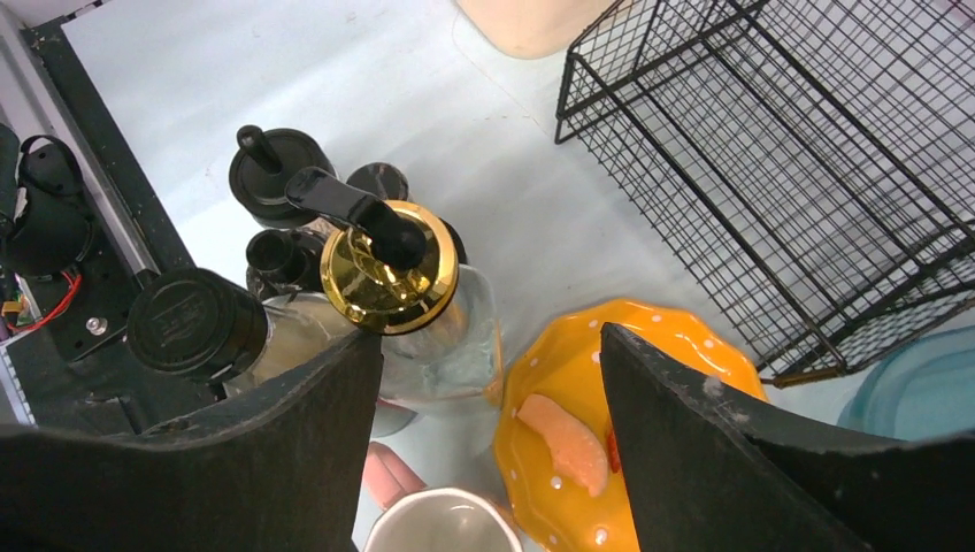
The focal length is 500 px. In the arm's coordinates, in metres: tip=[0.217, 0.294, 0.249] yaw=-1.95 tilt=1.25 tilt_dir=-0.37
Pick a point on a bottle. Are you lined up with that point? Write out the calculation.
Bottle: pixel (397, 284)
Where the gripper would land if lowered vertically: (502, 410)
Gap right in the image ≈ -0.021 m
Gap up in the image ≈ 0.004 m
Image right, in the arm's axes = (cos(yaw), sin(yaw)) = (cos(-1.95), sin(-1.95)) = (-0.370, -0.929)
Image up, in the arm's axes = (-sin(yaw), cos(yaw)) = (0.929, -0.370)
Move = gap right × image right + gap up × image up = -0.021 × (-0.370, -0.929) + 0.004 × (0.929, -0.370) = (0.011, 0.018) m
Target = tip + move = (0.217, 0.294) + (0.011, 0.018) = (0.228, 0.312) m
Length of the move = √(0.011² + 0.018²) = 0.021 m
Lined up (within 0.02 m)? 0.021 ≥ 0.02, so no
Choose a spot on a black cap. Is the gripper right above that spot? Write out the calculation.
Black cap: pixel (198, 319)
Where the gripper would land if lowered vertically: (502, 410)
Gap right in the image ≈ -0.081 m
Gap up in the image ≈ 0.001 m
Image right, in the arm's axes = (cos(yaw), sin(yaw)) = (cos(-1.95), sin(-1.95)) = (-0.370, -0.929)
Image up, in the arm's axes = (-sin(yaw), cos(yaw)) = (0.929, -0.370)
Move = gap right × image right + gap up × image up = -0.081 × (-0.370, -0.929) + 0.001 × (0.929, -0.370) = (0.031, 0.075) m
Target = tip + move = (0.217, 0.294) + (0.031, 0.075) = (0.248, 0.369) m
Length of the move = √(0.031² + 0.075²) = 0.081 m
Lined up (within 0.02 m)? 0.081 ≥ 0.02, so no
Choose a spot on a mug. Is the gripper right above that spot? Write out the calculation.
Mug: pixel (435, 520)
Where the gripper would land if lowered vertically: (502, 410)
Gap right in the image ≈ -0.036 m
Gap up in the image ≈ -0.065 m
Image right, in the arm's axes = (cos(yaw), sin(yaw)) = (cos(-1.95), sin(-1.95)) = (-0.370, -0.929)
Image up, in the arm's axes = (-sin(yaw), cos(yaw)) = (0.929, -0.370)
Move = gap right × image right + gap up × image up = -0.036 × (-0.370, -0.929) + (-0.065) × (0.929, -0.370) = (-0.047, 0.057) m
Target = tip + move = (0.217, 0.294) + (-0.047, 0.057) = (0.170, 0.351) m
Length of the move = √((-0.047)² + 0.057²) = 0.074 m
Lined up (within 0.02 m)? 0.074 ≥ 0.02, so no
